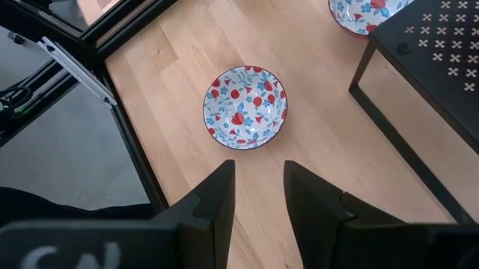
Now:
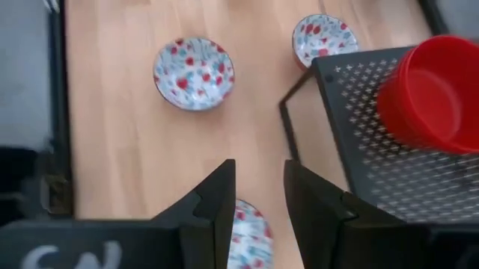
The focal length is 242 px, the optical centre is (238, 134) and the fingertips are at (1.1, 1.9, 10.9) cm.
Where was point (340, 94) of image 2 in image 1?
[432, 60]
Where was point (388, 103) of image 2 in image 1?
out of view
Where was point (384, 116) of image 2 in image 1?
out of view
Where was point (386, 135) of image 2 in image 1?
out of view
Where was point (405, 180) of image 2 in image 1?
out of view
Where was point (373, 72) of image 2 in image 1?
[473, 2]
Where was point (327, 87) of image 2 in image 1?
[405, 60]
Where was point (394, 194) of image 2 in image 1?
out of view
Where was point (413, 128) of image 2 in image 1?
out of view
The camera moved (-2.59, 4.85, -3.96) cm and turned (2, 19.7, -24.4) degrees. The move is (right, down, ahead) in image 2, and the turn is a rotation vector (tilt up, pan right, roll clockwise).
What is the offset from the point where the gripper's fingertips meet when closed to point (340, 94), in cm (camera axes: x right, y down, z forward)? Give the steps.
Match in image 1: (432, 60)
Lens distortion: small
Corrected for the turn = (432, 60) rotated by (-2, -19.7, 24.4) degrees = (331, 136)
Shift in y = 136 − 94 = 42 px
Pixels from centre = 136 − 134 = 2 px
Depth = (focal length × move down − pixels from centre × move ahead) / shift = (242 × 4.85 − 2 × (-3.96)) / 42 = (1173.7 − (-7.92)) / 42 = 1181.62 / 42 = 28.1 cm
Right of the camera ≈ 12.0 cm
Down from the camera ≈ -4.6 cm
Offset = (right, down, depth) − fingertips = (12.0, -4.6, 28.1) − (1.1, 1.9, 10.9) = (10.9, -6.5, 17.2) cm
If I closed now, would that point be between the fingertips? no
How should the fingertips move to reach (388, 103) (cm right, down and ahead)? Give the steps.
Match in image 1: out of view, so can't triangulate
Depth ≈ 25.1 cm
Right of the camera ≈ 15.8 cm
Down from the camera ≈ -3.2 cm
Offset = (right, down, depth) − fingertips = (15.8, -3.2, 25.1) − (1.1, 1.9, 10.9) = (14.7, -5.1, 14.2) cm
If I closed now, would that point be between the fingertips? no
